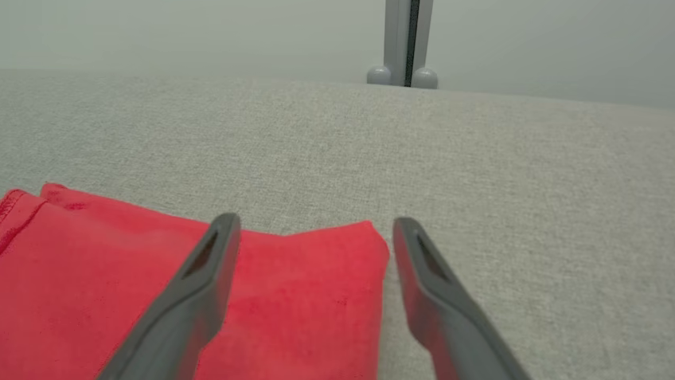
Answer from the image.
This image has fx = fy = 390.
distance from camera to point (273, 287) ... 5.8 inches
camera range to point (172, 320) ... 2.8 inches
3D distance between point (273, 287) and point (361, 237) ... 1.8 inches
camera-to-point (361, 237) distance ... 6.7 inches
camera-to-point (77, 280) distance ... 6.0 inches
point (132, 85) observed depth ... 14.8 inches
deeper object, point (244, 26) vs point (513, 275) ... Point (244, 26)
